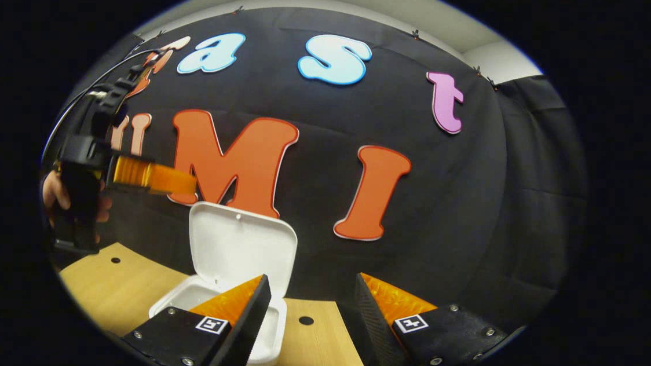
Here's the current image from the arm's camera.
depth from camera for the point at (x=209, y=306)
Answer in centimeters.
The point at (x=209, y=306) sits about 7 centimeters away.
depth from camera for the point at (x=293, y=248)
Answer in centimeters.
The point at (x=293, y=248) sits about 25 centimeters away.
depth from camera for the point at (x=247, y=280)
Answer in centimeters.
The point at (x=247, y=280) sits about 26 centimeters away.
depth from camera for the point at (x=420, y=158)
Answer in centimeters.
The point at (x=420, y=158) sits about 47 centimeters away.
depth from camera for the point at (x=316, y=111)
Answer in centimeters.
The point at (x=316, y=111) sits about 41 centimeters away.
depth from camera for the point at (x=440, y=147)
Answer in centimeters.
The point at (x=440, y=147) sits about 47 centimeters away.
